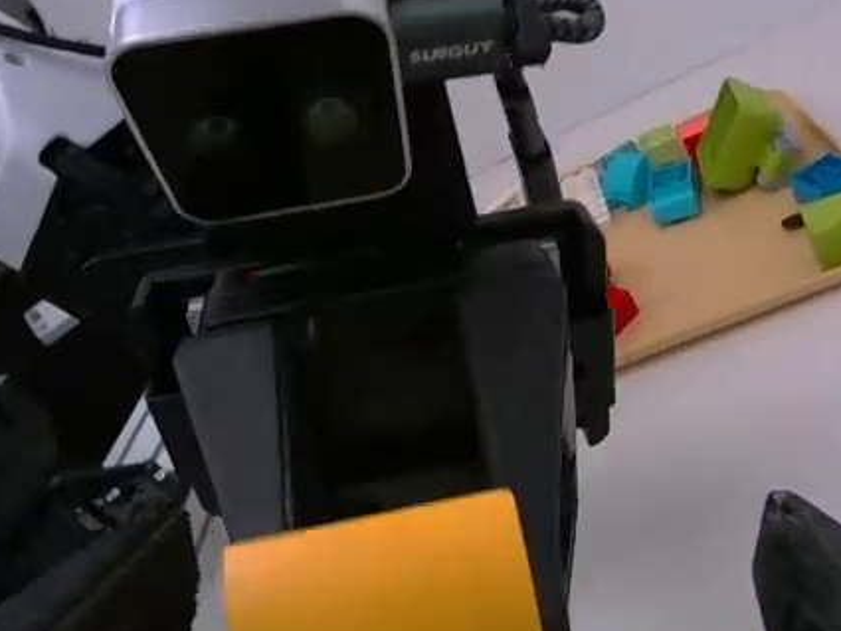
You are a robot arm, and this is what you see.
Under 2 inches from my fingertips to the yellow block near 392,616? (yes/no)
Yes
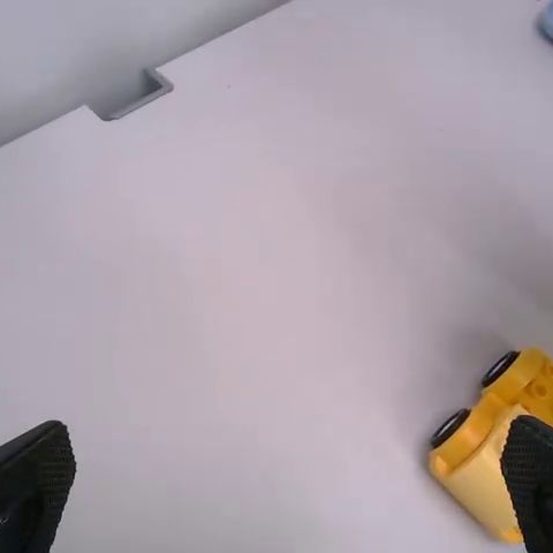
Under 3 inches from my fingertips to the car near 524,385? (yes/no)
No
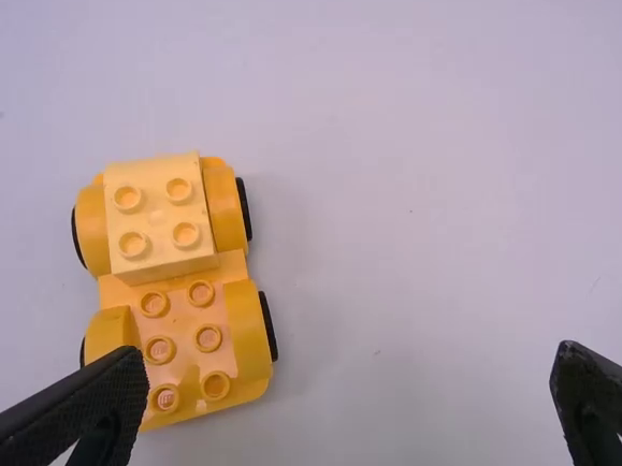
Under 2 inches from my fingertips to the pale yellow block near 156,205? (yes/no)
No
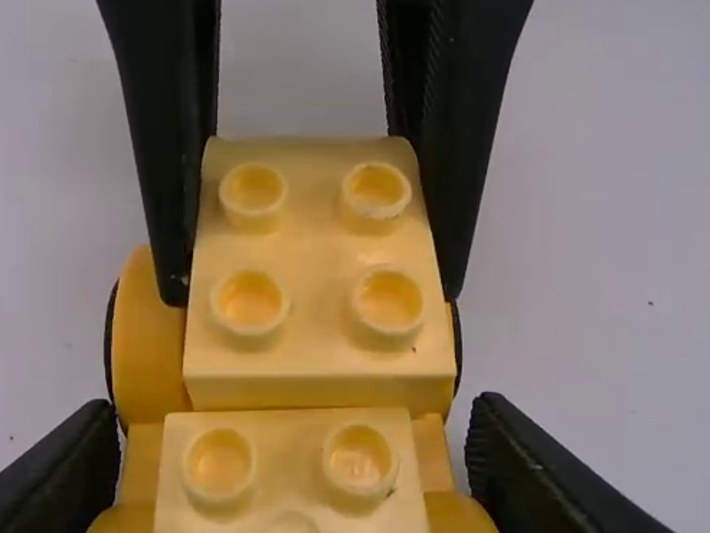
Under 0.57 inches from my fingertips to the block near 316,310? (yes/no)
No
